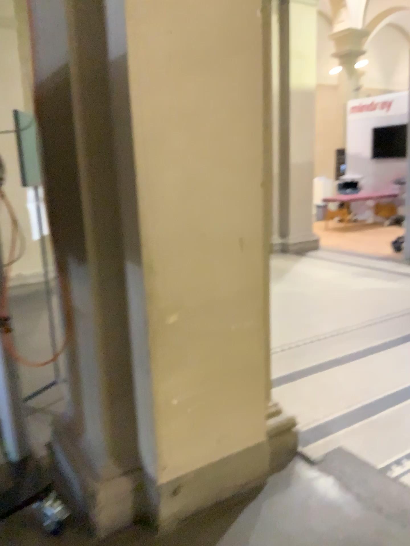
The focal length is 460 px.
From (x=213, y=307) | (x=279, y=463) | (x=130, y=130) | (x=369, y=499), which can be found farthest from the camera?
(x=279, y=463)

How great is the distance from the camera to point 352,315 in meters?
4.48

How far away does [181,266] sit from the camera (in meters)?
1.79

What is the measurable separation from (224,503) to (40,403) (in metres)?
1.06

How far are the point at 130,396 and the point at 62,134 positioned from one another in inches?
45.2

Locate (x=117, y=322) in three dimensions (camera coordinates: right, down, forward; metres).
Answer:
(-0.35, 0.23, 1.89)

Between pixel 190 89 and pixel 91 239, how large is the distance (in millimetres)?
672

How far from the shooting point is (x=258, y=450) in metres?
2.14

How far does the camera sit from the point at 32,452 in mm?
2104

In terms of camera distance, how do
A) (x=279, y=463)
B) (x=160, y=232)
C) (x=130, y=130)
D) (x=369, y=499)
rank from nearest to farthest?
(x=130, y=130) < (x=160, y=232) < (x=369, y=499) < (x=279, y=463)

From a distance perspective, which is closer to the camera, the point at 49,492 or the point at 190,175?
the point at 190,175

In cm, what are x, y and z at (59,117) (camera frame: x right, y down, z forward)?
(-59, -62, 190)

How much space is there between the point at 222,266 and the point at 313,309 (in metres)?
3.03

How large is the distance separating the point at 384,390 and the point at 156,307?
1.90 m

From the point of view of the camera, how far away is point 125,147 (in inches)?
65.8

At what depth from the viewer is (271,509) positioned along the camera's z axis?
2012 millimetres

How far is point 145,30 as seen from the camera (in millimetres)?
1556

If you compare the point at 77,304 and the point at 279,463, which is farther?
the point at 279,463

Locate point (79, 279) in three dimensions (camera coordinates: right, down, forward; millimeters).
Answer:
(-547, 54, 2020)

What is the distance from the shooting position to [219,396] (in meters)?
2.00

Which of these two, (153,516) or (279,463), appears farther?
(279,463)

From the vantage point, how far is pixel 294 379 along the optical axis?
3.16 m

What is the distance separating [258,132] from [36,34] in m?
1.00
